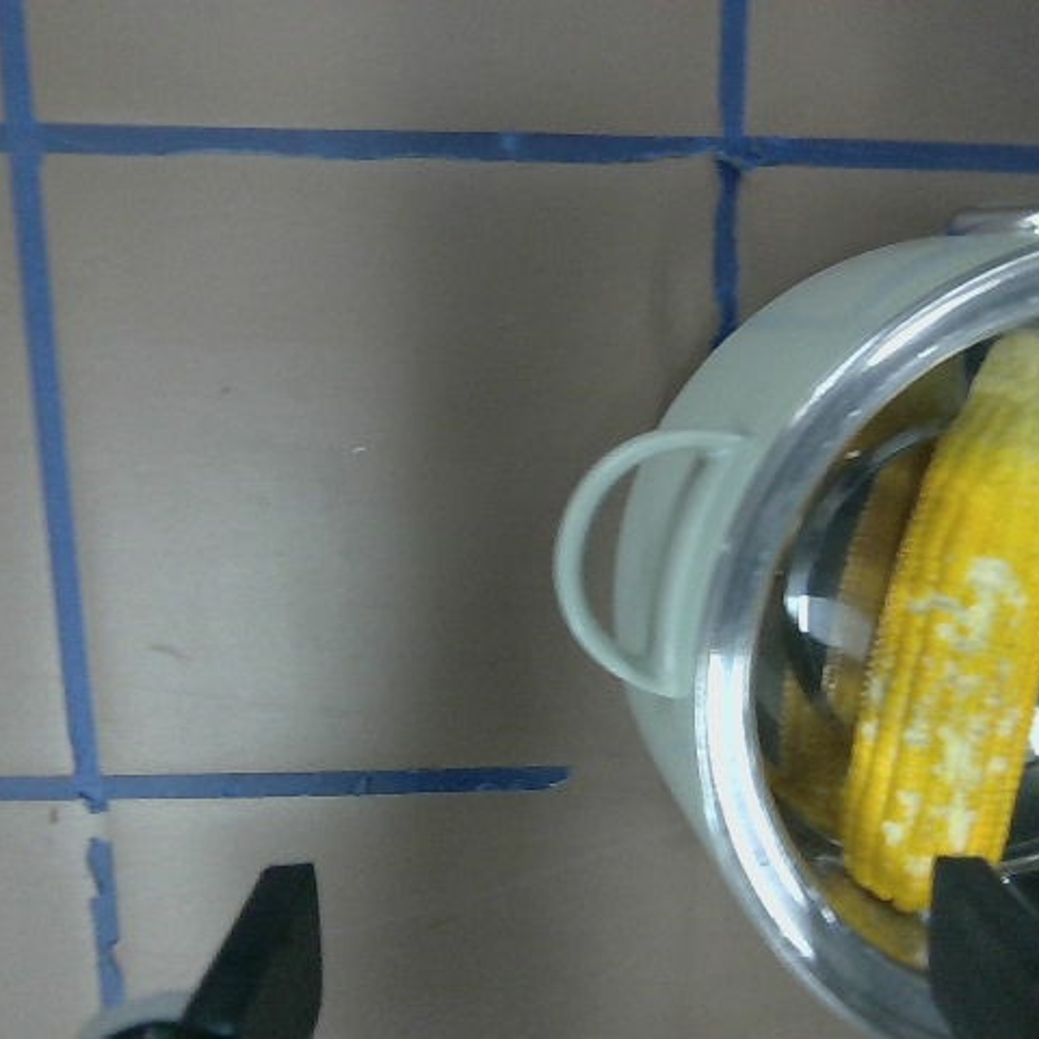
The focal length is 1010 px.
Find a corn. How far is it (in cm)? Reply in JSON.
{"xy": [957, 659], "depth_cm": 30.5}
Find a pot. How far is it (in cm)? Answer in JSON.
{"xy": [760, 455], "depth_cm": 24.8}
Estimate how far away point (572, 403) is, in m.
0.376
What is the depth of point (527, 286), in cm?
36.5
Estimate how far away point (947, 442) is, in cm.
30.6
